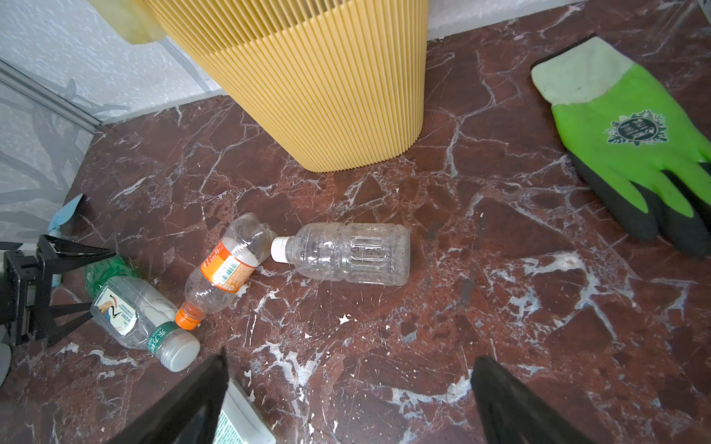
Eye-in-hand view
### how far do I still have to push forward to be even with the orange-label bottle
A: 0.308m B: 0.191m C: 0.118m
B

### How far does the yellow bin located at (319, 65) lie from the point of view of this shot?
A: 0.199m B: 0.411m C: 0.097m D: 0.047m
A

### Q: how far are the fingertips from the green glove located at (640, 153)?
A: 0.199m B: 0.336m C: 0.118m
B

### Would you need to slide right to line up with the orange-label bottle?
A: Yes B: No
B

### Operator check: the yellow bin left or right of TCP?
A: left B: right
A

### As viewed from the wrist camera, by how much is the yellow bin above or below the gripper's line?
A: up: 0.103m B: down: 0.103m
A

